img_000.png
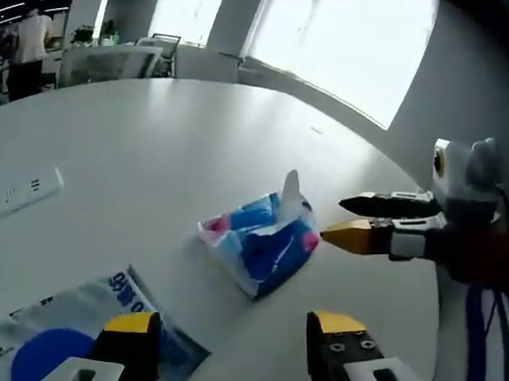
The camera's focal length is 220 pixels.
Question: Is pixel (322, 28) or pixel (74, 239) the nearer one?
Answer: Pixel (74, 239).

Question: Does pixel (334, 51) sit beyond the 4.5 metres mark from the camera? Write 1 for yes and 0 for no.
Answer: 0

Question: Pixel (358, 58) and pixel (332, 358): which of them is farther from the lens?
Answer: Pixel (358, 58).

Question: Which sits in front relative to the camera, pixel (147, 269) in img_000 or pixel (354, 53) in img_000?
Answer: Pixel (147, 269) in img_000.

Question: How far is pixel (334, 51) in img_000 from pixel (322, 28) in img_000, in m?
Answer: ~0.31 metres.

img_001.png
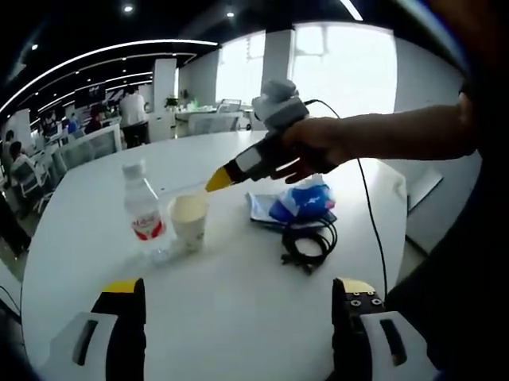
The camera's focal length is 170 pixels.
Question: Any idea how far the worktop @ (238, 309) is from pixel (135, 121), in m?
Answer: ~3.03 metres.

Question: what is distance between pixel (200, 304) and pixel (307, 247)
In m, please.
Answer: ~0.23 metres.

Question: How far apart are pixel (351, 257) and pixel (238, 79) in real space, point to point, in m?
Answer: ~4.14 metres.

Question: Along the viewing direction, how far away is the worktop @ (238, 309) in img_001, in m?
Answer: ~0.22 metres.

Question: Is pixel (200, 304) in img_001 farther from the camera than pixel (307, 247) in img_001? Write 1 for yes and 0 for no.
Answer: 0

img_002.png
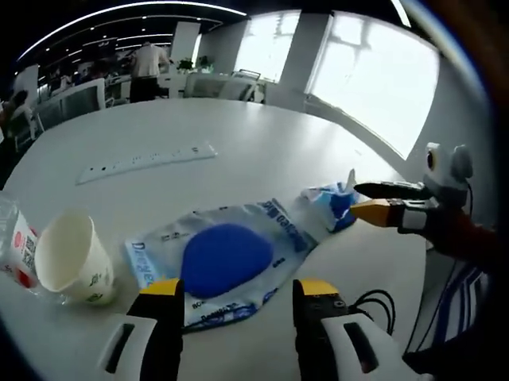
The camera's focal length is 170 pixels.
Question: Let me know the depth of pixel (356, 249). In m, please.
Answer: ~0.24 metres.

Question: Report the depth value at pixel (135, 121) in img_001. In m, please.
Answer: ~2.12 metres.

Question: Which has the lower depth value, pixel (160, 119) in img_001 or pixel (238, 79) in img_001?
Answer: Pixel (160, 119) in img_001.

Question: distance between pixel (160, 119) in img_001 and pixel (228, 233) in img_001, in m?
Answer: ~2.94 metres.

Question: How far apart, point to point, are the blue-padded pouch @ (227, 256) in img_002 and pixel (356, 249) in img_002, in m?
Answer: ~0.22 metres.

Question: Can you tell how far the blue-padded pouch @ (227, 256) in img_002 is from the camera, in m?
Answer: ~0.19 metres.

